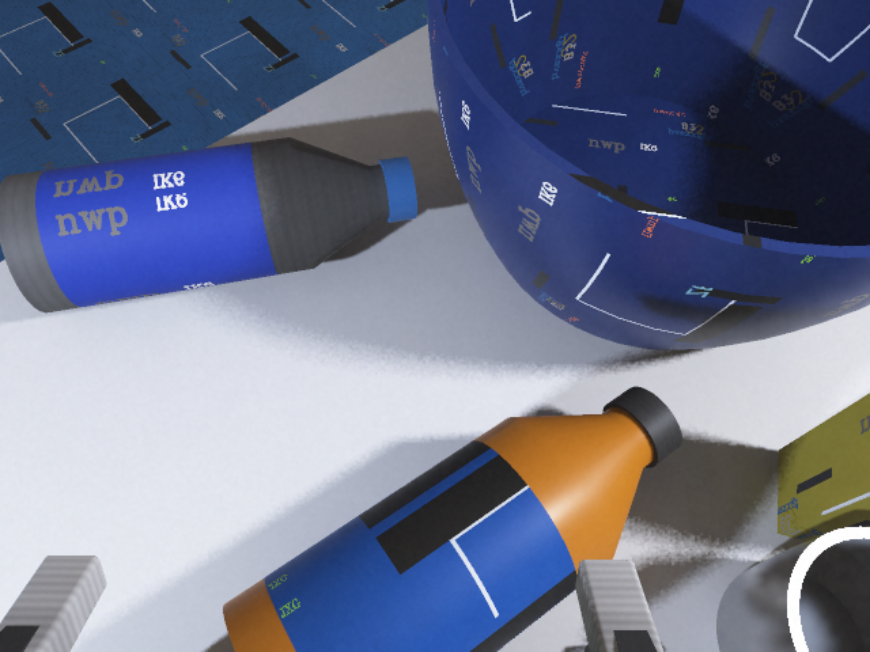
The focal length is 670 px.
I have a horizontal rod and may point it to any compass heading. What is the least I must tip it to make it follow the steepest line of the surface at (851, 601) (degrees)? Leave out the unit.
86
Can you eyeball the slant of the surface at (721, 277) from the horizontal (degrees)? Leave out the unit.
85
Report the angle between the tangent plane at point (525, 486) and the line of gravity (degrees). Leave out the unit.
84
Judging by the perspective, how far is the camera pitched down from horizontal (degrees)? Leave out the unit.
61
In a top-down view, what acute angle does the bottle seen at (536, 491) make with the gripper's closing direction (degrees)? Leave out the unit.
35
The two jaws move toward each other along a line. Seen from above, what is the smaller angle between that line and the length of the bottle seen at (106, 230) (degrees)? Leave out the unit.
14
